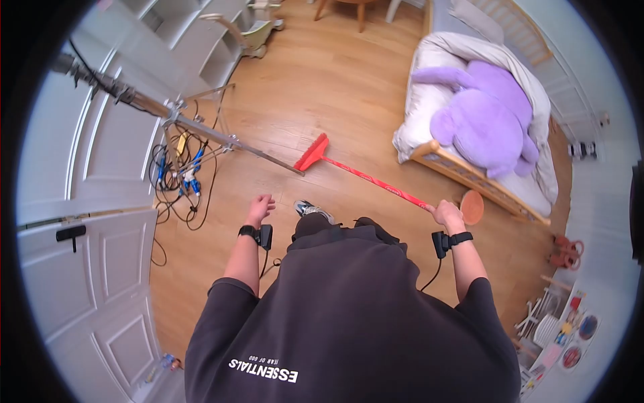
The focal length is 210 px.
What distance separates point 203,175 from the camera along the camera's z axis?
1.345 m

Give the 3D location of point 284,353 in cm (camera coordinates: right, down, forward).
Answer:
(-5.4, 16.0, 19.0)

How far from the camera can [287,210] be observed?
1371 millimetres

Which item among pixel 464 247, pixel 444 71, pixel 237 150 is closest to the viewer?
pixel 464 247

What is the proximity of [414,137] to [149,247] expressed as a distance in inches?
89.59

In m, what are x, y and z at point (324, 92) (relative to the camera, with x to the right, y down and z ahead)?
(-0.060, -0.912, 1.392)

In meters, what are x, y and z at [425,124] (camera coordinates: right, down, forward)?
(0.534, -0.501, 1.025)

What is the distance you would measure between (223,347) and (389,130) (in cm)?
164.2

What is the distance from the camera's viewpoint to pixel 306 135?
4.577 ft

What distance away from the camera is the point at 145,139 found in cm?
102.5

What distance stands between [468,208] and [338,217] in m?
1.030

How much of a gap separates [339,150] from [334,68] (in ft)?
2.303

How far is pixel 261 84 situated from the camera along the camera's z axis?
134.9 centimetres

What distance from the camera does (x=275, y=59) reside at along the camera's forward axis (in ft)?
4.298

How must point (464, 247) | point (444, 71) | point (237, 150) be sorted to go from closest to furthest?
1. point (464, 247)
2. point (444, 71)
3. point (237, 150)

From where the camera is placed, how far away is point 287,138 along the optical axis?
1405 millimetres

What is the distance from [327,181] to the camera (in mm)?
1455

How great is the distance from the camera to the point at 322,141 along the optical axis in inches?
52.19

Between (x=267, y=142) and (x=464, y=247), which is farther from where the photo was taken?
(x=267, y=142)

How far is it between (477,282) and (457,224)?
0.620ft

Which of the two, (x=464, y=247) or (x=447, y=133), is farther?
(x=447, y=133)

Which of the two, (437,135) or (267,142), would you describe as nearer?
(437,135)

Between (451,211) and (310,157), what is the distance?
978 millimetres
